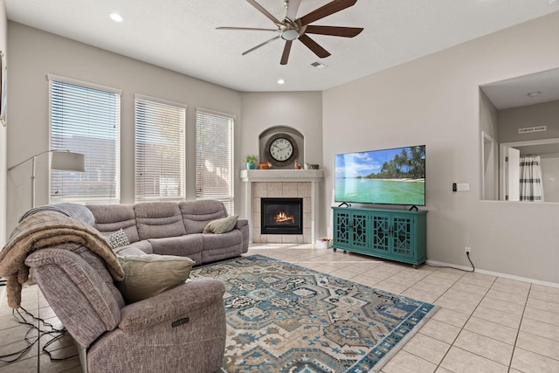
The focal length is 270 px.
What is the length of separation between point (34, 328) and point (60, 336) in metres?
0.37

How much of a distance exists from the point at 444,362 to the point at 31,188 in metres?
4.63

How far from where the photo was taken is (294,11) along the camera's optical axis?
2547mm

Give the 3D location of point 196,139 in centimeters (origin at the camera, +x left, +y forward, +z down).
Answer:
(155, 511, -89)

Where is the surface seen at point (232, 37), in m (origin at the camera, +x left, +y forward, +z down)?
(0.63, 3.67, -2.00)

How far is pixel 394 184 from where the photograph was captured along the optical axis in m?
4.19

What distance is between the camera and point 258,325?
2.24 meters

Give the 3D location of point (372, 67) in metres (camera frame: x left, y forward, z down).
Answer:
(-1.57, 4.59, -2.00)

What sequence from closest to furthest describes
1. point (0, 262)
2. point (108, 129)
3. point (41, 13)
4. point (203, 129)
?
1. point (0, 262)
2. point (41, 13)
3. point (108, 129)
4. point (203, 129)

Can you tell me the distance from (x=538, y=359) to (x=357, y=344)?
3.86 feet

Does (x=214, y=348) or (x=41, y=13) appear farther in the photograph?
(x=41, y=13)

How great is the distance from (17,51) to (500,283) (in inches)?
257

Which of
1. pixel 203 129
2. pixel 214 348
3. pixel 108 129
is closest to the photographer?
pixel 214 348

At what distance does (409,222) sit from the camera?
12.8ft

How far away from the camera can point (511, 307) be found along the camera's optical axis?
2.60 metres

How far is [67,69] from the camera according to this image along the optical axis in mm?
3711

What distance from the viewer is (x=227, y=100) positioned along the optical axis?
18.4 feet

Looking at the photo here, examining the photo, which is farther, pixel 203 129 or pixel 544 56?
pixel 203 129

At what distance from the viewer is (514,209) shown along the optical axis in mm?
3434

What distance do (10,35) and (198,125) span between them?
2627 mm

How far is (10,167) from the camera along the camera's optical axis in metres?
3.29

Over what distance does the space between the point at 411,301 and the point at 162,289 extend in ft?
7.75
